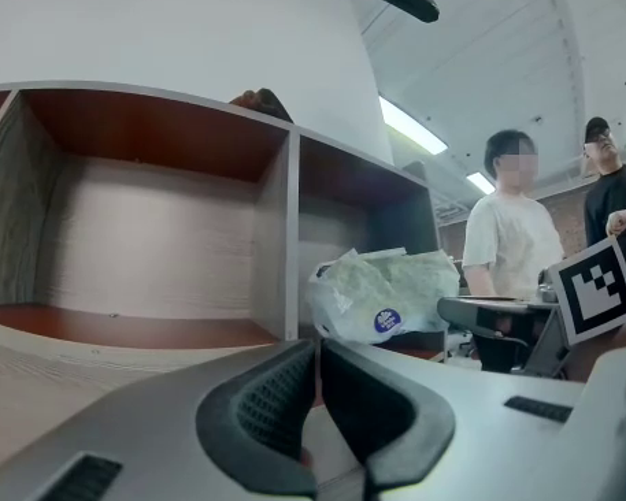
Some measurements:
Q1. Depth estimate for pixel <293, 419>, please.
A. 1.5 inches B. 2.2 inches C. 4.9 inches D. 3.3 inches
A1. D.

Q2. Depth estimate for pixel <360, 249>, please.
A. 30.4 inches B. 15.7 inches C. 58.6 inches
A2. B.

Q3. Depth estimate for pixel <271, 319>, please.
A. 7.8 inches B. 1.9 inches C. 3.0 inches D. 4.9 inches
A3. A.

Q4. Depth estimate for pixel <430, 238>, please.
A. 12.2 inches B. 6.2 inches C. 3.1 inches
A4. A.

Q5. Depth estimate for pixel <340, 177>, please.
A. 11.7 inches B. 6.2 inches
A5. A.

